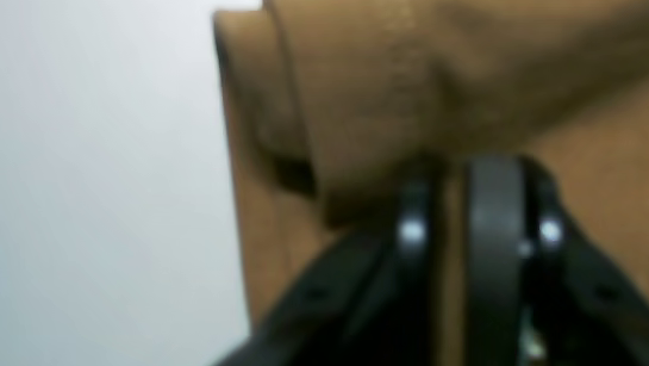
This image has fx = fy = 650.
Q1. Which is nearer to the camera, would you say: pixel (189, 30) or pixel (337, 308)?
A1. pixel (337, 308)

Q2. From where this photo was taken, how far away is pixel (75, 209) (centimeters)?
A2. 15.3 cm

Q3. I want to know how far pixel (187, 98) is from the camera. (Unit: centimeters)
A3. 15.3 cm

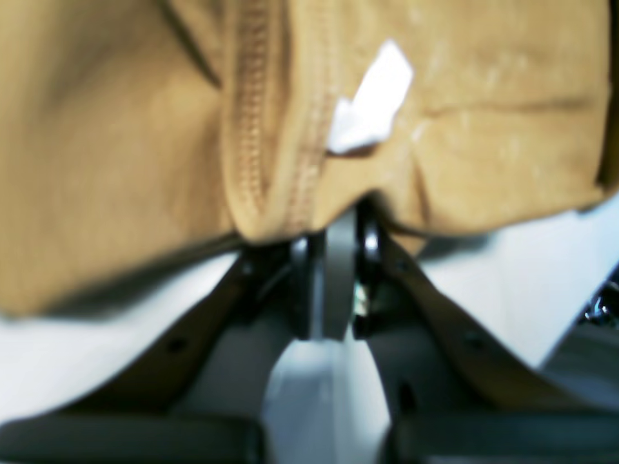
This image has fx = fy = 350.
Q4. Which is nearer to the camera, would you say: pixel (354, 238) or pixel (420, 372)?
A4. pixel (420, 372)

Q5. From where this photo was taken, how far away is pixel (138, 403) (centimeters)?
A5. 5.2 cm

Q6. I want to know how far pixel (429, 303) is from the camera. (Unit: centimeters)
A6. 7.1 cm

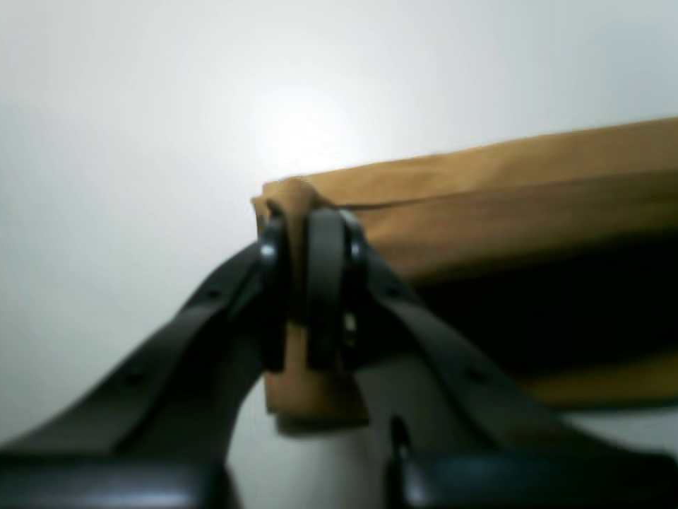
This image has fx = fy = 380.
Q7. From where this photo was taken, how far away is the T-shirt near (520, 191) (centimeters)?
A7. 19.1 cm

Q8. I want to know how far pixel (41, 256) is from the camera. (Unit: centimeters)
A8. 22.3 cm

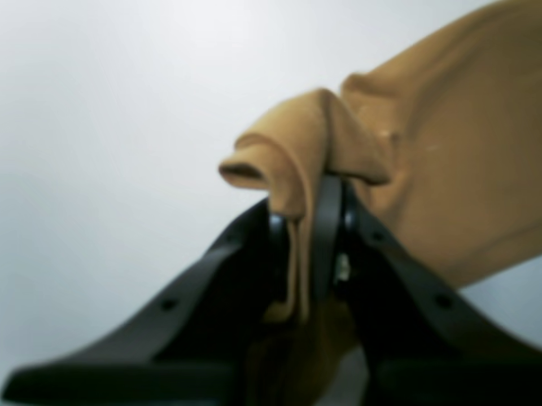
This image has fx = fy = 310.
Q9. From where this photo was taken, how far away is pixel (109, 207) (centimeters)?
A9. 15.6 cm

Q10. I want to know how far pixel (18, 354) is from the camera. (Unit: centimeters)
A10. 19.4 cm

